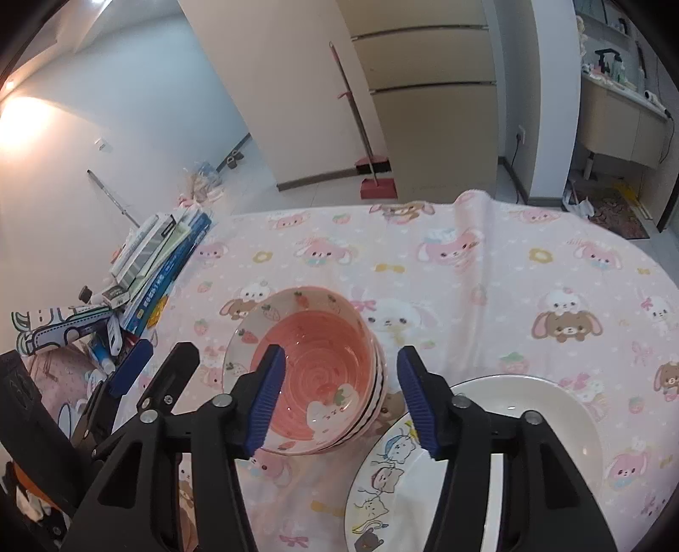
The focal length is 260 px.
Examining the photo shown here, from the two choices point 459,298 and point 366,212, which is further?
point 366,212

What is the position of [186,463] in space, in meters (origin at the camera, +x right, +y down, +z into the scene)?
(-0.182, 0.217, 0.219)

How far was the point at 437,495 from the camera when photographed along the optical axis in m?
0.15

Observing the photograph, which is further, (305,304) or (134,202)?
(134,202)

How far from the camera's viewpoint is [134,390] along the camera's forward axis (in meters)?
0.31

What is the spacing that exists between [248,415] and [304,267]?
0.28 m

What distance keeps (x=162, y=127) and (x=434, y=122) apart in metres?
2.53

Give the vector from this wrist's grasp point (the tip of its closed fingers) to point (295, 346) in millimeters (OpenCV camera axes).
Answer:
(-39, 19, 95)

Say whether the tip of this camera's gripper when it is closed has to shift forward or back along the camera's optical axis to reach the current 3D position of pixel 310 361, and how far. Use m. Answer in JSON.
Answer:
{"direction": "forward", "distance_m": 0.092}

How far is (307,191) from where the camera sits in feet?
5.85

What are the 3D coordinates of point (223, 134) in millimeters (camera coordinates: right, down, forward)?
(-1429, -1862, 2659)

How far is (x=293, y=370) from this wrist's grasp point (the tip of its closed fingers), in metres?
0.11

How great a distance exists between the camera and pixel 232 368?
19.4cm

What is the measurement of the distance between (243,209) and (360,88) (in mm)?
1335

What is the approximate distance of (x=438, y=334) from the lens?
23.8 centimetres

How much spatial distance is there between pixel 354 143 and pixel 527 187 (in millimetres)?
1065

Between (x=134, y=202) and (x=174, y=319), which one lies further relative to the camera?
(x=134, y=202)

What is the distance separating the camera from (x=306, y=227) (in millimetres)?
392

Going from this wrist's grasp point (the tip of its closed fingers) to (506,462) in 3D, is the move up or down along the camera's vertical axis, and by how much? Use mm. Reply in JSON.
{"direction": "down", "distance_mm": 20}

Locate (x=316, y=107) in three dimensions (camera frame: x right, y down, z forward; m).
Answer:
(-0.127, -1.037, 1.285)

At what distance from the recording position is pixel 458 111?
79.4 cm

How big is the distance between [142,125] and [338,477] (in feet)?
9.43

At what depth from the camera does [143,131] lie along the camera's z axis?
1631 mm

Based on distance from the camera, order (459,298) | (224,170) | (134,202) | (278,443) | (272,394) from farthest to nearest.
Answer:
(224,170) → (134,202) → (459,298) → (278,443) → (272,394)

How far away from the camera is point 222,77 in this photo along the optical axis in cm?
114.5

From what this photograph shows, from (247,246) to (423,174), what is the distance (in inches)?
38.87

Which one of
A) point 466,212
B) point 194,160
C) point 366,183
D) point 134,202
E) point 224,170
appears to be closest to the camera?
point 466,212
